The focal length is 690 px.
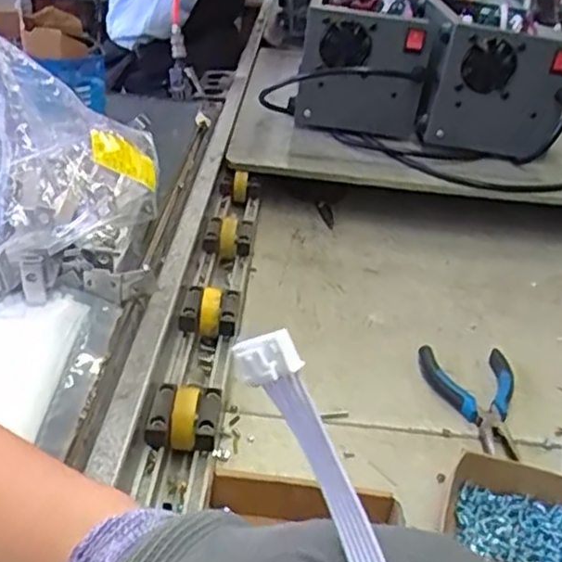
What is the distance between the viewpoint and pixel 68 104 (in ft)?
2.232

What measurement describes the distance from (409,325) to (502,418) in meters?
0.156

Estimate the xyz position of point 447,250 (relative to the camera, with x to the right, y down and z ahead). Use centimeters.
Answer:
(21.1, -3.8, 88.8)

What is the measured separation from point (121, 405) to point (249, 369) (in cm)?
35.0

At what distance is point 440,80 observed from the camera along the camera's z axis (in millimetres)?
890

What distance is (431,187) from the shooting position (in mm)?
891

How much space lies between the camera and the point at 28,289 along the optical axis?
0.535m

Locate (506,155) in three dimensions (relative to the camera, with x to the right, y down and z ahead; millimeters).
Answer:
(302, -168, 938)

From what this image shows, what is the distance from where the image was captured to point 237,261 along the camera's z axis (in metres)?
0.747

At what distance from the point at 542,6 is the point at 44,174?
1327 mm

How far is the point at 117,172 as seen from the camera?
0.646 m

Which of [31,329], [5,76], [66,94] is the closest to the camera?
[31,329]

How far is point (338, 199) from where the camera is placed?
36.50 inches

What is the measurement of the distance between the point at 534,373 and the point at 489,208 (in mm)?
276

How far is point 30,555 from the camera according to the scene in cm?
21.3

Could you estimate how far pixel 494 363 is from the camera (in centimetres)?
68.9

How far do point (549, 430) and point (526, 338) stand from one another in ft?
0.504

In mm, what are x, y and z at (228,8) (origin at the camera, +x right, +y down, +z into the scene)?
(-107, -553, 1409)

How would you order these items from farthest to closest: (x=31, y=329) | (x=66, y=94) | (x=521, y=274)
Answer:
(x=521, y=274) → (x=66, y=94) → (x=31, y=329)

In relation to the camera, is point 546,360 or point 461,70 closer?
point 546,360

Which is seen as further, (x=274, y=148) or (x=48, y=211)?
(x=274, y=148)

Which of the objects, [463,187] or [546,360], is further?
[463,187]

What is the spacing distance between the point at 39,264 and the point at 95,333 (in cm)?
6.9
